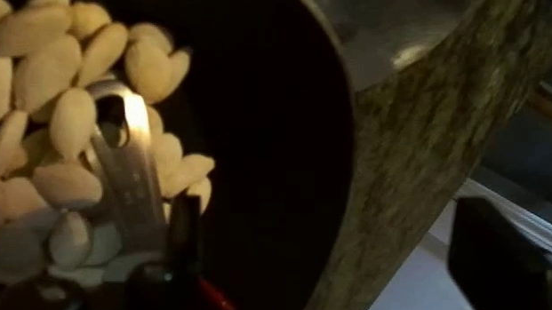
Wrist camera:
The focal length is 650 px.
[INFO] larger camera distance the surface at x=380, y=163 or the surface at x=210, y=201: The surface at x=380, y=163
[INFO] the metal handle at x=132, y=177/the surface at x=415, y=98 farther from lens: The surface at x=415, y=98
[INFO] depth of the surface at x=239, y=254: 24 cm
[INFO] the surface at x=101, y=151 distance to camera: 17 cm
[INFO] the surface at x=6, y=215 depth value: 16 cm
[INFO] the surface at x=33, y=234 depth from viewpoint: 17 cm
